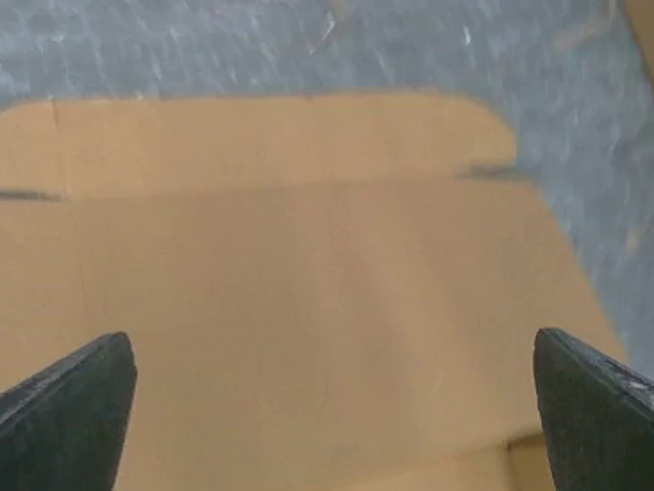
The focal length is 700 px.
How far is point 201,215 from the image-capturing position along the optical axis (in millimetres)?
417

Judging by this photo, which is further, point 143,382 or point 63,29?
point 63,29

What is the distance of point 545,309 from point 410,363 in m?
0.11

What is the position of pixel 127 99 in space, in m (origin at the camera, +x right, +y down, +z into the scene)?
(-0.119, -0.088, 0.420)

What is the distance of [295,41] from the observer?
0.47 metres

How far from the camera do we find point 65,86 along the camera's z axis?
0.41 metres

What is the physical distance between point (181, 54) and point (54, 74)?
0.253 feet

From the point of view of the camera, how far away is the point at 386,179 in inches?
18.38

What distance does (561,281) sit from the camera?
476 mm

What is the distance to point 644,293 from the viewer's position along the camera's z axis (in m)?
0.52

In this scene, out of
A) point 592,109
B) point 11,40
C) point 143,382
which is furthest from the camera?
point 592,109

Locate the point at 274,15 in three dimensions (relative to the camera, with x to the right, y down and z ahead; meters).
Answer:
(-0.035, -0.155, 0.470)

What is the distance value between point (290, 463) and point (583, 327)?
0.22 metres

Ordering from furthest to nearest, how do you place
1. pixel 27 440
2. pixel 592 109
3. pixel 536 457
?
pixel 592 109
pixel 536 457
pixel 27 440

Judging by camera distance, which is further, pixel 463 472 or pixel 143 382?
pixel 463 472

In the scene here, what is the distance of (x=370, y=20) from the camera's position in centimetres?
49.7

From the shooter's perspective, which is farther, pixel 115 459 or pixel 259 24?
pixel 259 24

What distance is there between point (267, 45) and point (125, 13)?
0.09 metres

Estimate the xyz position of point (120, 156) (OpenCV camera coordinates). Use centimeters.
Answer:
(-12.1, -5.2, 40.9)

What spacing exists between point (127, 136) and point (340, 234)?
14.2cm

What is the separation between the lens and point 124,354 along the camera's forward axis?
0.470 feet

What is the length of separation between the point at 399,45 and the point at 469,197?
0.12m

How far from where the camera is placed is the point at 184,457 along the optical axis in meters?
0.35
